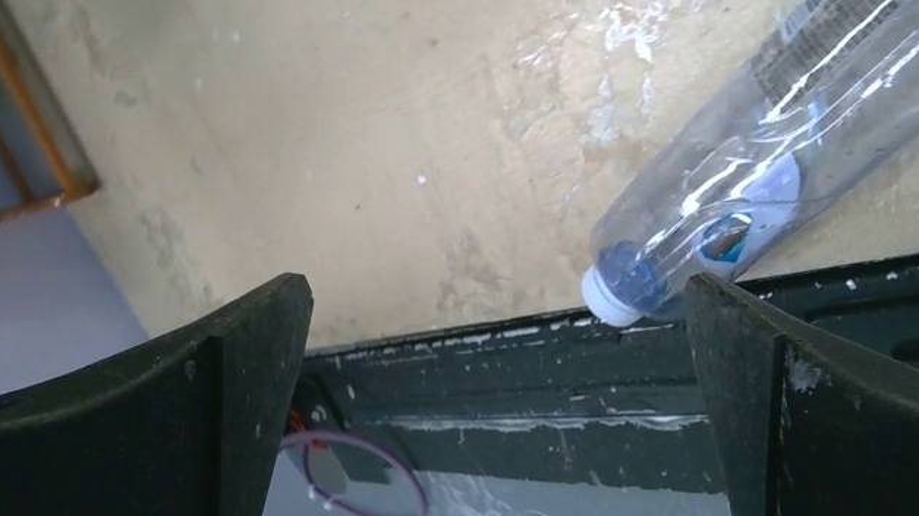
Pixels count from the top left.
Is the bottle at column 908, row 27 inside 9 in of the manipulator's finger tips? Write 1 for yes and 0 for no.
1
